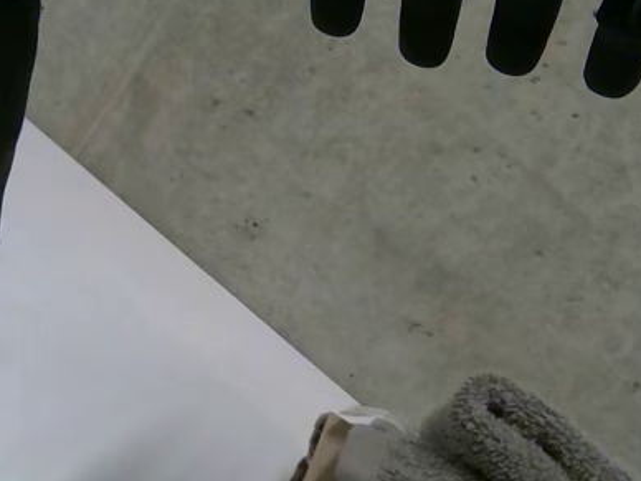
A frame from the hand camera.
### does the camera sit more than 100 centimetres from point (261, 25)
no

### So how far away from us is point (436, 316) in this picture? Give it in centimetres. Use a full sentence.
From the viewpoint of this photo, point (436, 316) is 69 centimetres away.

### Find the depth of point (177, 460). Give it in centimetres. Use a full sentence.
From where the picture was taken, point (177, 460) is about 42 centimetres away.

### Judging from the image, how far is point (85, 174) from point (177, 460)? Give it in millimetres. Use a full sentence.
The distance separating point (85, 174) and point (177, 460) is roughly 416 millimetres.

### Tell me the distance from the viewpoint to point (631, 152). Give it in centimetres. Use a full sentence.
From the lens, point (631, 152) is about 63 centimetres away.

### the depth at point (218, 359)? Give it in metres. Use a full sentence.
In camera coordinates, point (218, 359) has a depth of 0.57 metres.

